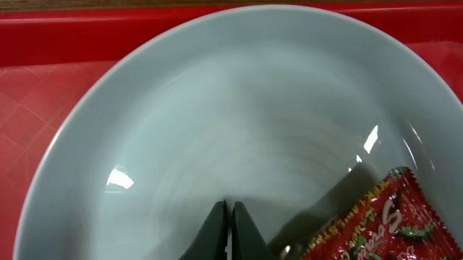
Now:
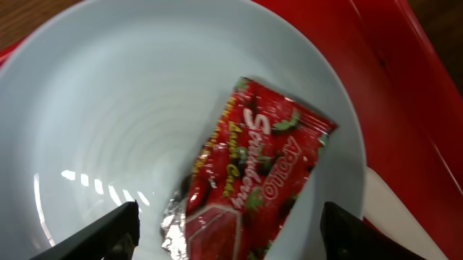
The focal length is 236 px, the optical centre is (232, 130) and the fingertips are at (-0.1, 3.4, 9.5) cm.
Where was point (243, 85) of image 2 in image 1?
[398, 173]
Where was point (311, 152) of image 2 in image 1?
out of view
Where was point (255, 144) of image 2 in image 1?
[376, 238]
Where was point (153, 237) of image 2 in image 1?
out of view
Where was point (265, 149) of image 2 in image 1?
[381, 247]
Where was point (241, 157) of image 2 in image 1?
[358, 247]
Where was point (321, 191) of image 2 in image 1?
out of view
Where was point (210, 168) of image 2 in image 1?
[328, 248]
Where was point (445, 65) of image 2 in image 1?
out of view
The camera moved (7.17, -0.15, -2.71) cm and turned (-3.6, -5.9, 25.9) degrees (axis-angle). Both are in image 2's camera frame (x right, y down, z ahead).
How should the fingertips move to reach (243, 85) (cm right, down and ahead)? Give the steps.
In image 1: (398, 173)
Lens distortion: small
Without the rotation = (398, 173) rotated by (3.6, 5.9, -25.9) degrees = (436, 73)
Disparity in x = 436 - 243 = 193 px
Pixels from centre = 436 - 232 = 204 px
Depth = (focal length * move right - pixels from centre * move ahead) / disparity = (236 * 7.17 - 204 * (-2.71)) / 193 = (1692.12 - (-552.84)) / 193 = 2244.96 / 193 = 11.6 cm
Right of the camera = (x - centre x) * depth / focal length = (243 - 232) * 11.6 / 236 = 0.5 cm
Down from the camera = (y - centre y) * depth / focal length = (85 - 130) * 11.6 / 236 = -2.2 cm
Offset = (right, down, depth) - fingertips = (0.5, -2.2, 11.6) - (-0.1, 3.4, 9.5) = (0.6, -5.6, 2.1) cm
Between the fingers? no
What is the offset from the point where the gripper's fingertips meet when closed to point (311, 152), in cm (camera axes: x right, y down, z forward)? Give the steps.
In image 1: out of view, so can't triangulate
Depth: about 12.0 cm
Right of the camera = (x - centre x) * depth / focal length = (311 - 232) * 12.0 / 236 = 4.0 cm
Down from the camera = (y - centre y) * depth / focal length = (152 - 130) * 12.0 / 236 = 1.1 cm
Offset = (right, down, depth) - fingertips = (4.0, 1.1, 12.0) - (-0.1, 3.4, 9.5) = (4.1, -2.3, 2.5) cm
Between the fingers? no
